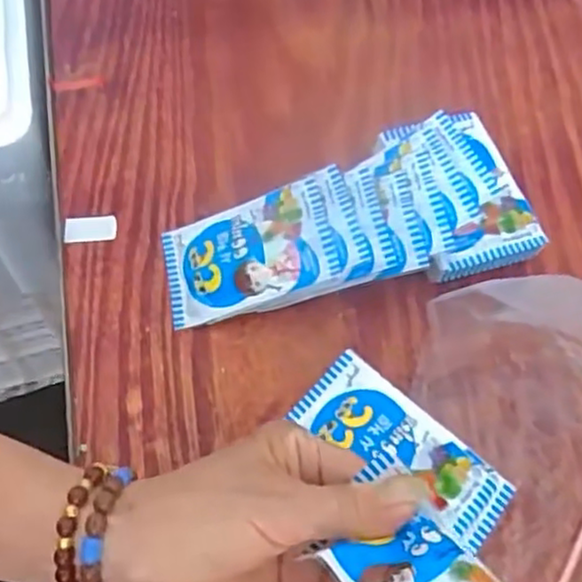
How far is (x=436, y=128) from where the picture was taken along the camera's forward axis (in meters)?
0.41

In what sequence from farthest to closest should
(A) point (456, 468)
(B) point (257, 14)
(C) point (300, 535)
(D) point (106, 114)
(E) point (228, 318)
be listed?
(B) point (257, 14), (D) point (106, 114), (E) point (228, 318), (A) point (456, 468), (C) point (300, 535)

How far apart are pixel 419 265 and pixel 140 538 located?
8.39 inches

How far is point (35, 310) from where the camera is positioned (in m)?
0.82

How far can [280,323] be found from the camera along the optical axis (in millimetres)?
406

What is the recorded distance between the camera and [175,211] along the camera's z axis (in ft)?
1.41

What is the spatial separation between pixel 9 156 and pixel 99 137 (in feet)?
0.20

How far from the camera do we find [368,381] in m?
0.38

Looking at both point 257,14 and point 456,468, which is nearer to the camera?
point 456,468

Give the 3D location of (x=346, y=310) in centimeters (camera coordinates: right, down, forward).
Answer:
(3.3, 1.1, 41.3)

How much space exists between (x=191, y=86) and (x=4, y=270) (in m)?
0.23

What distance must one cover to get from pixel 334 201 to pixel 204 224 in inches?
3.21

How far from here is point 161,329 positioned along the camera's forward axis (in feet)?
1.30

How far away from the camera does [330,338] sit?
1.322ft

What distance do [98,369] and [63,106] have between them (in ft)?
0.65

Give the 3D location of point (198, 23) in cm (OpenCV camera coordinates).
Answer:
(-7.1, -20.5, 50.5)

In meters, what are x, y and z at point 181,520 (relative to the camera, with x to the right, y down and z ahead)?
(-0.042, 0.086, 0.258)

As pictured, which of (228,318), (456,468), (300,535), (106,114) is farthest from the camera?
(106,114)

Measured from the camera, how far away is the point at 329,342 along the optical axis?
1.315 ft

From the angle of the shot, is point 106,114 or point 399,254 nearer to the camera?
point 399,254

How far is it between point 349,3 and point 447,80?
0.10 metres

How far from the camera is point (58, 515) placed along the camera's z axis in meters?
0.26
